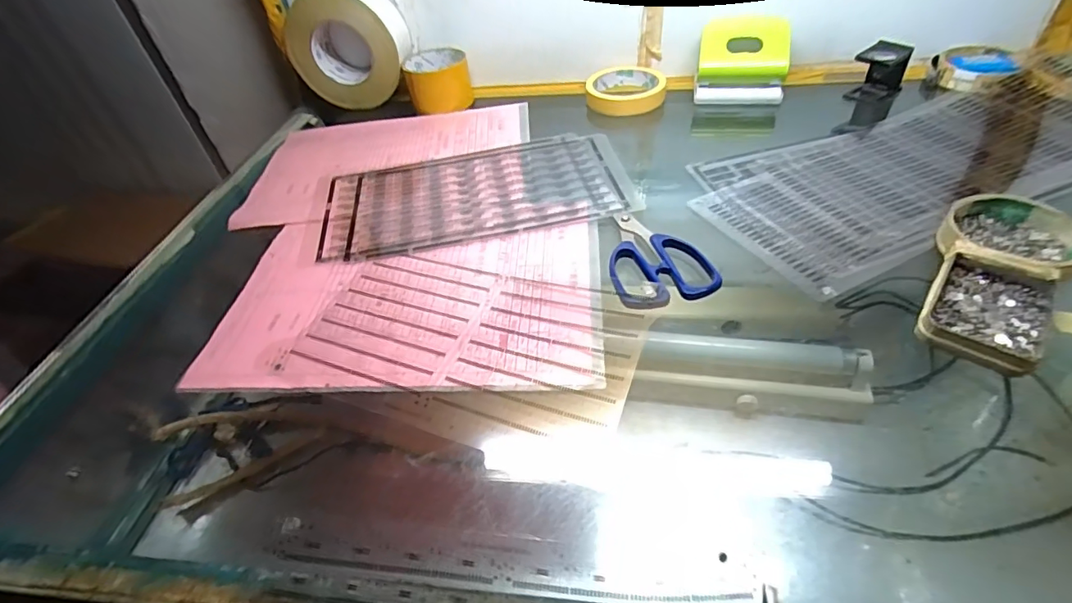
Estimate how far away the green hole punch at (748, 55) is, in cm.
59.3
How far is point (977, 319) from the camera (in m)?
0.33
